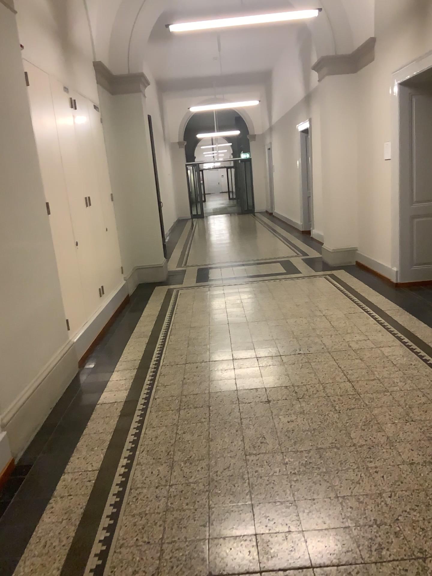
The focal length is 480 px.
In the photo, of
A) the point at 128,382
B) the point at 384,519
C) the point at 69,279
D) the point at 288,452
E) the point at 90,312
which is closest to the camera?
the point at 384,519

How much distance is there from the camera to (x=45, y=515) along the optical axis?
227 centimetres

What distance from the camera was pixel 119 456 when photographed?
106 inches

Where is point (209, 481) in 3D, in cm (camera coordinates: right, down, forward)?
(-3, 101, 240)

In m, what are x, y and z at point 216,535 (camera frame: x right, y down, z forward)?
(0.00, 1.09, 2.05)

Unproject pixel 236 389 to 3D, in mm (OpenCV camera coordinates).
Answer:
(152, 769, 3418)

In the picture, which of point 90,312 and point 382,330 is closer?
point 382,330

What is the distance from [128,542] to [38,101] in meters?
3.37

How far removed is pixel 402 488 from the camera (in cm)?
223

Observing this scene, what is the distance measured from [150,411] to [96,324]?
1965 millimetres

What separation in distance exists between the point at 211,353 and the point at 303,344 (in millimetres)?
810

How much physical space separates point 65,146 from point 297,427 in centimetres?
337

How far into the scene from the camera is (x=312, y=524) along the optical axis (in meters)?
2.06

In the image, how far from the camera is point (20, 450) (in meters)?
2.74

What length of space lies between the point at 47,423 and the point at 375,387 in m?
2.22

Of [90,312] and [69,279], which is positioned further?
[90,312]

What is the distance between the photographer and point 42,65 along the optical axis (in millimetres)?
4066

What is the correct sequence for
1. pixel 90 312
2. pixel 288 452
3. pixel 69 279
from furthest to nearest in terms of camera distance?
pixel 90 312 > pixel 69 279 > pixel 288 452

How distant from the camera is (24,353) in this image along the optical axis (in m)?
3.09

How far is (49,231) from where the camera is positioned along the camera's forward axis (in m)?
3.70

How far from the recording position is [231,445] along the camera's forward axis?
271cm

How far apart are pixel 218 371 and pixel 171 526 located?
1.69 m
